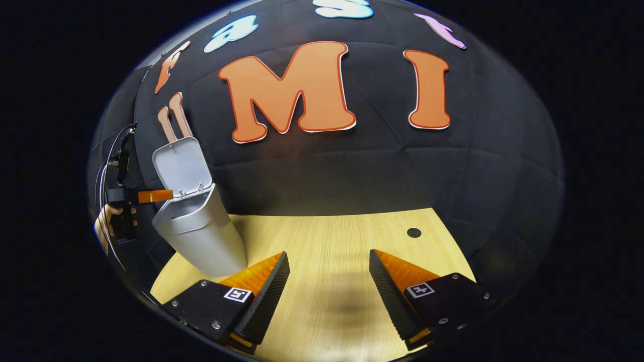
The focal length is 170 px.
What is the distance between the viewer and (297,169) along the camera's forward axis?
1.656 ft

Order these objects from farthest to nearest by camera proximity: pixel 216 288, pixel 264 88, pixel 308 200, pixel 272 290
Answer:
pixel 308 200 > pixel 264 88 > pixel 272 290 > pixel 216 288

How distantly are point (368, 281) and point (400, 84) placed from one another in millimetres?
625

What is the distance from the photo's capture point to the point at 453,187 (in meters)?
0.511

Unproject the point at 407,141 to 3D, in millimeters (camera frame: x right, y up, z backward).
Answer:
(253, 150, -421)

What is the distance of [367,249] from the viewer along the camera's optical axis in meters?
0.485

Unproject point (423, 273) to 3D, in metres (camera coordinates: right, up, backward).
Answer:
(0.074, -0.074, -0.086)

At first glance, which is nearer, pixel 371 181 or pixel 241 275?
pixel 241 275

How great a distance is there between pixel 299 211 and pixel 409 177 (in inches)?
17.58

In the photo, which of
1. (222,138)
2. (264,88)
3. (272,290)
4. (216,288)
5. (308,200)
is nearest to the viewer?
(216,288)

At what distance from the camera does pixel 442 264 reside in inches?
13.73

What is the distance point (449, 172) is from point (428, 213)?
22.1cm

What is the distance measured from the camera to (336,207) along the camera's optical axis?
24.12 inches

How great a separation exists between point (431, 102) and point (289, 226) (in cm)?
71.5

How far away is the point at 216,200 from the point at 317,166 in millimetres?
334

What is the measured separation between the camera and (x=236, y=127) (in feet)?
1.336

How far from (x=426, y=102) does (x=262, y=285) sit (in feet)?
1.786

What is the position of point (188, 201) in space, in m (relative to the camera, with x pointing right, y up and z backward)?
(-0.448, -0.063, -0.401)

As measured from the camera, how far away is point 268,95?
0.349 m

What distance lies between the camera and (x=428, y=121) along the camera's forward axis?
370mm

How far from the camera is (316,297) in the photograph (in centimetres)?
34.5

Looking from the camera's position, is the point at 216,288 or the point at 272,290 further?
the point at 272,290

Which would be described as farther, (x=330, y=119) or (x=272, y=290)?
(x=330, y=119)
